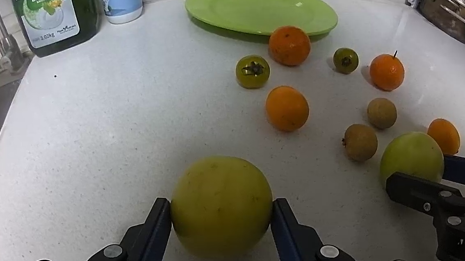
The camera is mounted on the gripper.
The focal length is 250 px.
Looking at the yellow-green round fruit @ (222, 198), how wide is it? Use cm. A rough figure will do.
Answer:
4 cm
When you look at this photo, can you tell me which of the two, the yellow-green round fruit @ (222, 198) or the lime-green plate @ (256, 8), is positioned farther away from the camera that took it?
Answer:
the lime-green plate
